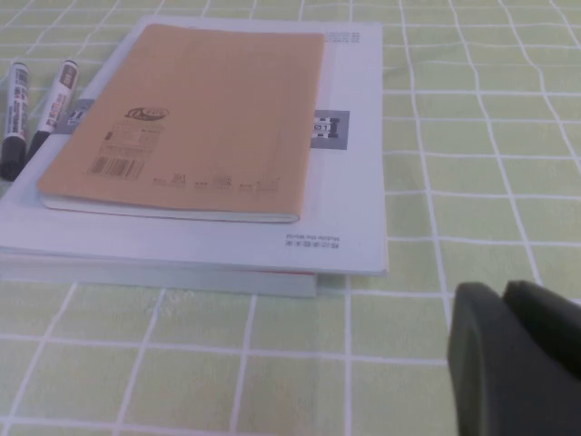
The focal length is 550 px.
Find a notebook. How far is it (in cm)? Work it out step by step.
Location: (196, 132)
Edges: (86, 116), (312, 129)
Apparent size = sqrt((312 - 86)**2 + (129 - 116)**2) = 226 px
Actual size ~ 14.4 cm
Depth = focal length * actual size / apparent size = 550 * 14.4 / 226 = 35.0 cm
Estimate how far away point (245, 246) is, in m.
0.277
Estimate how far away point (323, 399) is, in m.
0.238
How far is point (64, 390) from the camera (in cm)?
24.5
